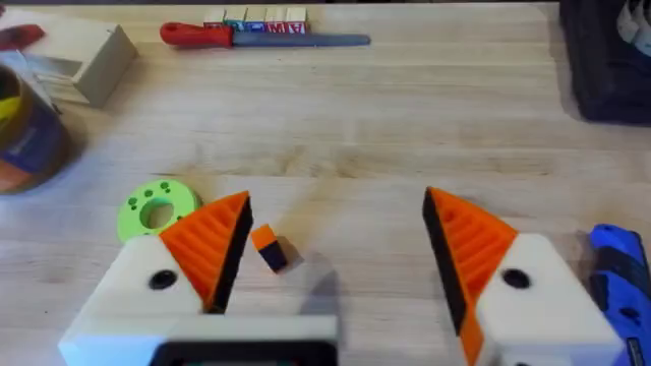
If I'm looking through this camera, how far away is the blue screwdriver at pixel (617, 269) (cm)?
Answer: 35.1 centimeters
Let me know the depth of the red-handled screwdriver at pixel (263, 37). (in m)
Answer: 0.551 meters
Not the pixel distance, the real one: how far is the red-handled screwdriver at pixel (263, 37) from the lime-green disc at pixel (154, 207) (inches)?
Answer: 11.5 inches
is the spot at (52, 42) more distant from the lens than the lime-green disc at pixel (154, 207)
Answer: Yes
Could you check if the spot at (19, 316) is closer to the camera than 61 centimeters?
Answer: Yes
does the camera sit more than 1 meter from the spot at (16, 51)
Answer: No
